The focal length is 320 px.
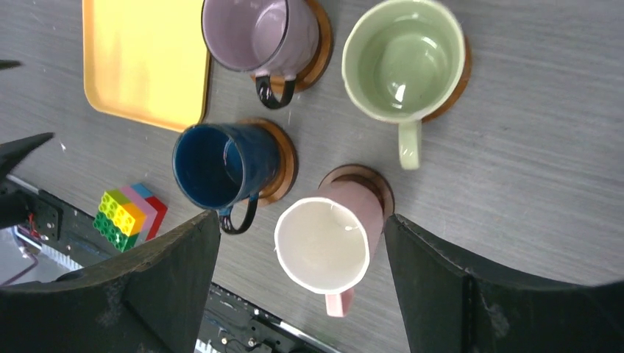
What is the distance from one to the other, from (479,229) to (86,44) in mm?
580

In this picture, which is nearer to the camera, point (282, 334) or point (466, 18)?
point (466, 18)

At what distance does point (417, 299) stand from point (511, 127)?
258 mm

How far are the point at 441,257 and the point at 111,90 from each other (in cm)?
53.0

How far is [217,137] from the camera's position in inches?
14.00

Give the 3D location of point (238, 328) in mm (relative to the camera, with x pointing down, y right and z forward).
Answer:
(218, -102, 466)

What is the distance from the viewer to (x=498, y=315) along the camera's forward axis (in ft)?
0.204

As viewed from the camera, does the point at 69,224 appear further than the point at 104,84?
Yes

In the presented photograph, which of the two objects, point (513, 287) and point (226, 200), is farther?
point (226, 200)

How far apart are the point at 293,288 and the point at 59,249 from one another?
1.586 ft

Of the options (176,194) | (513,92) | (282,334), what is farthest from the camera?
(176,194)

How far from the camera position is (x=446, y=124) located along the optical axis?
1.032 ft

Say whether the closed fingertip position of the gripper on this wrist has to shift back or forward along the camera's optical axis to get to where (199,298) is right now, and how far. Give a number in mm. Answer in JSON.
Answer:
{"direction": "back", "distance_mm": 27}

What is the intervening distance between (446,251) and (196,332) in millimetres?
96

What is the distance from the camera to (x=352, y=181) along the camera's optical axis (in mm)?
343

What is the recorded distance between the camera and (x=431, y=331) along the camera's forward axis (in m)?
0.095

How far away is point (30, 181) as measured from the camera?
1.953 ft

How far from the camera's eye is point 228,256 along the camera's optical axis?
1.480 feet

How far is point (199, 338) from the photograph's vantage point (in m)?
0.498

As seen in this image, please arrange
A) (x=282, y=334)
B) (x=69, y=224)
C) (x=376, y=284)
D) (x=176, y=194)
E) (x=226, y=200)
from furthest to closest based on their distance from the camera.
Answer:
(x=69, y=224)
(x=176, y=194)
(x=282, y=334)
(x=376, y=284)
(x=226, y=200)

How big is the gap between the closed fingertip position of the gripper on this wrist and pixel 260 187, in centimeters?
20.1

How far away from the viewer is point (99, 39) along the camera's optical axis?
0.463 metres

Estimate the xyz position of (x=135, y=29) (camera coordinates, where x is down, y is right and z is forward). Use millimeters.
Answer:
(-209, -238, 435)

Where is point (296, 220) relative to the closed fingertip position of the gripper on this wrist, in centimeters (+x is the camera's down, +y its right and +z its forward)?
(1.7, -0.7, 12.8)

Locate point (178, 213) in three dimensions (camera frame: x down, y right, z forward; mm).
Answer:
(49, -193, 471)

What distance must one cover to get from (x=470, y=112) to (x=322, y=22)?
6.86 inches

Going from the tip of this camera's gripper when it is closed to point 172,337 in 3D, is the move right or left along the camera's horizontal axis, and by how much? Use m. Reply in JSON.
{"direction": "left", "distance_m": 0.039}
